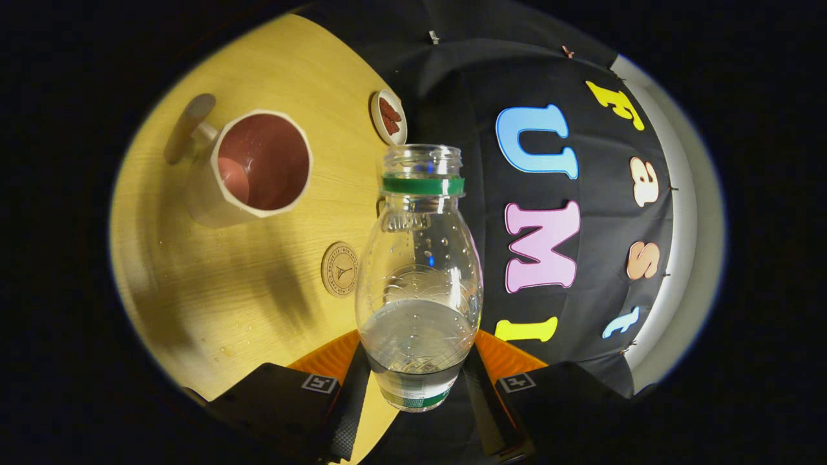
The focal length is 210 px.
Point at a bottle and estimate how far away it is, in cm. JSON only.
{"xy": [418, 271], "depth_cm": 8.3}
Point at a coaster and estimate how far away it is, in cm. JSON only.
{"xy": [340, 268], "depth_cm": 31.1}
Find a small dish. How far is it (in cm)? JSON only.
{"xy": [389, 117], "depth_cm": 52.2}
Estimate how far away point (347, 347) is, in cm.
10.5
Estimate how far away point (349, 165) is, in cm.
38.0
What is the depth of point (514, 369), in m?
0.077
